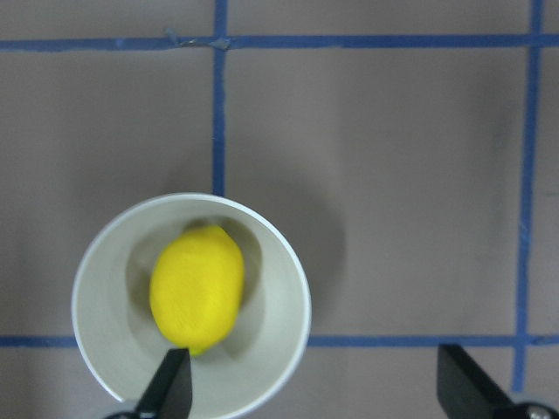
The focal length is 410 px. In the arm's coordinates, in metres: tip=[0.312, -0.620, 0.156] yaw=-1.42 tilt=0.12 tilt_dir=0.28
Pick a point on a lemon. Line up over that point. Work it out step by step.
Lemon: at (198, 271)
Where the gripper would land: (303, 302)
Offset right in the image ≈ -0.069 m
Offset up in the image ≈ 0.020 m
Image right, in the arm's axes = (cos(yaw), sin(yaw)) = (cos(-1.42), sin(-1.42)) = (0.150, -0.989)
Image up, in the arm's axes = (-sin(yaw), cos(yaw)) = (0.989, 0.150)
Move = offset right × image right + offset up × image up = -0.069 × (0.150, -0.989) + 0.020 × (0.989, 0.150) = (0.009, 0.071) m
Goal = tip + move = (0.312, -0.620) + (0.009, 0.071) = (0.321, -0.549) m
Length of the move = √(0.009² + 0.071²) = 0.072 m
Lined up before the move (within 0.02 m)? 0.072 ≥ 0.02, so no
